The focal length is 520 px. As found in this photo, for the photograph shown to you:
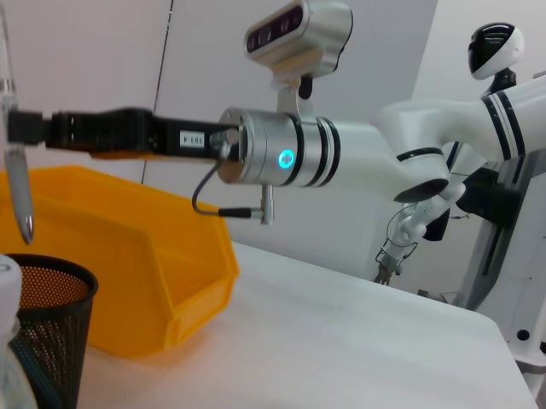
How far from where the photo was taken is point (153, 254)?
407 mm

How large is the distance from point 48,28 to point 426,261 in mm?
2172

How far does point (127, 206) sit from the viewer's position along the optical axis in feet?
1.820

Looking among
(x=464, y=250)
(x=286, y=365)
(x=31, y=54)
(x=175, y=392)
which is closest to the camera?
(x=175, y=392)

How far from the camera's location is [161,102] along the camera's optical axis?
88.1 centimetres

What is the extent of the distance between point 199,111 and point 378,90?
29.3 cm

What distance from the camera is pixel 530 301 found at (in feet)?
6.183

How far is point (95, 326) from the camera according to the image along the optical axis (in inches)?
17.54

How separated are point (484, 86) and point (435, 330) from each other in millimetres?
1907

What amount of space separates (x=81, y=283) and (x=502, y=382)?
456 millimetres

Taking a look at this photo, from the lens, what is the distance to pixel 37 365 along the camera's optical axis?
0.999ft

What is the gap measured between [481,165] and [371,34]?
120.9 centimetres

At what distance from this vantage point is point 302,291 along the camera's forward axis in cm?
69.5

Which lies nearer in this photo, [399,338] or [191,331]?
[191,331]

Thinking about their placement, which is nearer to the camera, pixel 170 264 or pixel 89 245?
pixel 89 245

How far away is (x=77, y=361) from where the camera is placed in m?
0.330

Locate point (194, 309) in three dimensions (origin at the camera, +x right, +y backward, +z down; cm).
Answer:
(-6.3, -45.1, 9.0)

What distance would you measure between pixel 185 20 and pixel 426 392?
65.4cm

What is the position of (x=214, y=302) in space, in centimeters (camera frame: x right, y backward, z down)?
(-5.1, -49.7, 9.2)

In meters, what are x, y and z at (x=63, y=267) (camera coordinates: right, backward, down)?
(-0.140, -0.359, 0.042)

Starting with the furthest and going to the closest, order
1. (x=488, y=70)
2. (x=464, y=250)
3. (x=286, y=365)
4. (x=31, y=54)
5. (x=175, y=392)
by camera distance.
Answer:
1. (x=464, y=250)
2. (x=488, y=70)
3. (x=31, y=54)
4. (x=286, y=365)
5. (x=175, y=392)

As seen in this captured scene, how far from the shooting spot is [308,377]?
48.4 centimetres

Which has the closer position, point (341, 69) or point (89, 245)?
point (89, 245)
